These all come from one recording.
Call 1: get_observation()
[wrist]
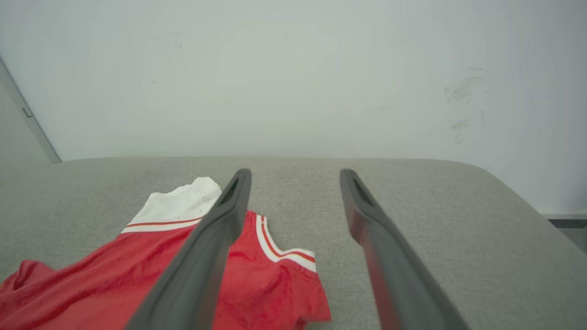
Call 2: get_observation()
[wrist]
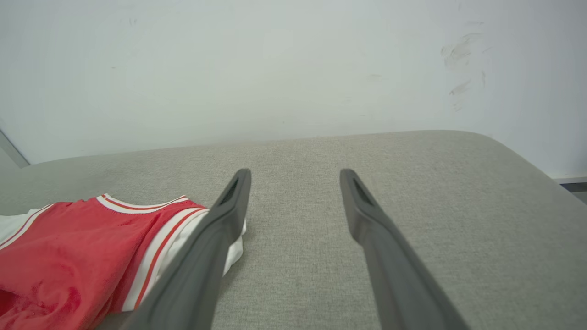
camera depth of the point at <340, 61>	517 mm.
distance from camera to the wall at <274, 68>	535 mm.
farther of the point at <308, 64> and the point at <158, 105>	The point at <158, 105>.
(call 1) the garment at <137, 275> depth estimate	244 mm.
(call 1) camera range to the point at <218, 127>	687 mm.
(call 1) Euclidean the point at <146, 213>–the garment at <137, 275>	105 mm.
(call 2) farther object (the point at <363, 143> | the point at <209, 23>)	The point at <209, 23>.
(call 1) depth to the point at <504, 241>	275 mm.
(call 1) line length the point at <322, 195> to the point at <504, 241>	249 mm.
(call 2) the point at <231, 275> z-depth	209 mm.
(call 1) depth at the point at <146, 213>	326 mm.
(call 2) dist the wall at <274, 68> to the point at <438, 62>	380 mm.
